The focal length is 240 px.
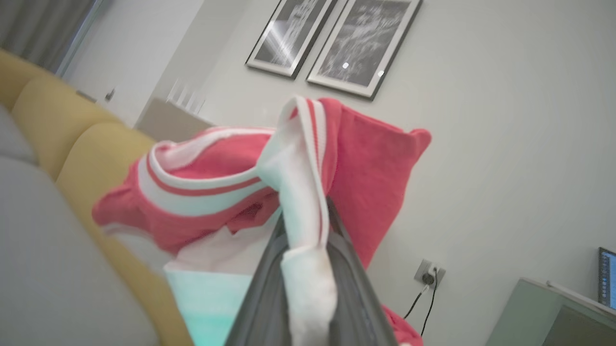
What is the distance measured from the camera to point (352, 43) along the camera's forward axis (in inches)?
48.46

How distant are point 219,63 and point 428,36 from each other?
124.7 cm

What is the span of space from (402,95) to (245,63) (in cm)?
98.0

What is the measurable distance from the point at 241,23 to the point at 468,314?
201.1 cm

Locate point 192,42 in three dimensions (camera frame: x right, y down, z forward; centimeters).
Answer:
(-76.3, -93.5, 152.3)

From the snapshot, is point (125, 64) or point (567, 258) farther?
point (125, 64)

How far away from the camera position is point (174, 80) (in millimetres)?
1522

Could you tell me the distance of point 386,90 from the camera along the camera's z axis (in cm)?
109.7

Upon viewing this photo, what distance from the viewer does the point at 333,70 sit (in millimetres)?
1232

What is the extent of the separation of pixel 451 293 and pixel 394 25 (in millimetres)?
1249

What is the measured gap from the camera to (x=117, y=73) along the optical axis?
1478mm

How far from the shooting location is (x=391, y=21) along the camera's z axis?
1.18 metres

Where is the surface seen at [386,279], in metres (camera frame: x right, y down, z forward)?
(0.308, 0.378, 0.912)

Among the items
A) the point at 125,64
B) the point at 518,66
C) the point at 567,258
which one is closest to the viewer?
the point at 567,258

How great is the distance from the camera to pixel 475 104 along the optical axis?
94.9 centimetres

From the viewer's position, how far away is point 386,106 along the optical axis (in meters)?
1.08

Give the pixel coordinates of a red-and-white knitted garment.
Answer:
[365,158]
